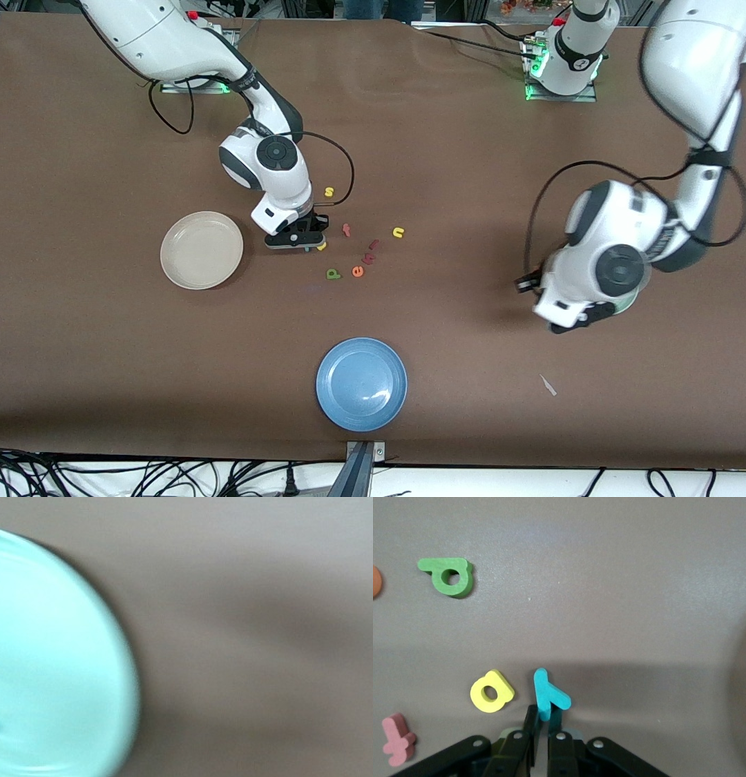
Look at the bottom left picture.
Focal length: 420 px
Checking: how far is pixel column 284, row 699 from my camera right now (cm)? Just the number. 27.2
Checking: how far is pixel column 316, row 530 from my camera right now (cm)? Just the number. 24.4
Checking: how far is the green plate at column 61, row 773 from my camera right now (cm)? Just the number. 31.3
